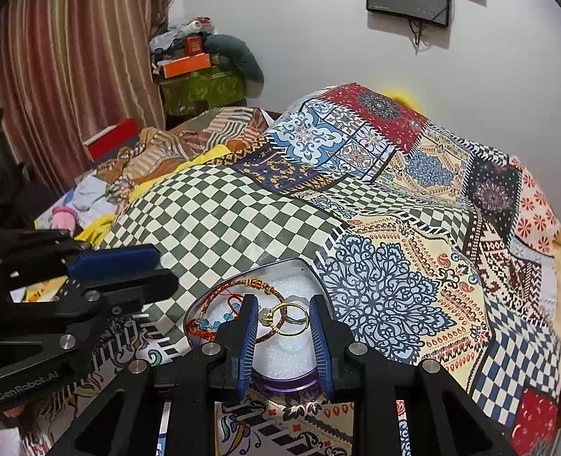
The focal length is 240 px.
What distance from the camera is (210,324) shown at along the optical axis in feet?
0.488

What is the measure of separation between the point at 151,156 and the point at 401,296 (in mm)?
823

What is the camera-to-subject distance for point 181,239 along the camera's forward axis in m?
0.230

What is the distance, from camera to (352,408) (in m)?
0.107

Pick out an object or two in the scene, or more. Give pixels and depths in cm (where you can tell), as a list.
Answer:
- bracelet [247, 283]
- tin [311, 276]: 16.6 cm

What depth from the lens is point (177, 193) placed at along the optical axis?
26.1 centimetres

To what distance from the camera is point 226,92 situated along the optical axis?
4.527 ft

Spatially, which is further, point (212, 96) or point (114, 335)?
point (212, 96)

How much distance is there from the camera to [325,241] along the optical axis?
0.217 m

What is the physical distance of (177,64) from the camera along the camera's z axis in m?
1.074

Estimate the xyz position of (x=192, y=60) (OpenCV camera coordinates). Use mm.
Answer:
(-495, -968, 1088)

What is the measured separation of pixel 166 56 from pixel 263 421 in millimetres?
1821

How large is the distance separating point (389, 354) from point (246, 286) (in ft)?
0.367

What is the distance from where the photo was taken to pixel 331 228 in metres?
0.227

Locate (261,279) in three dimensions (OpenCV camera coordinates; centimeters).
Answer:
(-1.4, 3.7, 17.5)

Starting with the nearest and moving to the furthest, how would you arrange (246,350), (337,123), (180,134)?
(246,350) → (337,123) → (180,134)

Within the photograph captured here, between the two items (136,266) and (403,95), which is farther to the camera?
(403,95)

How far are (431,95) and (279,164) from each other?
109.6 centimetres
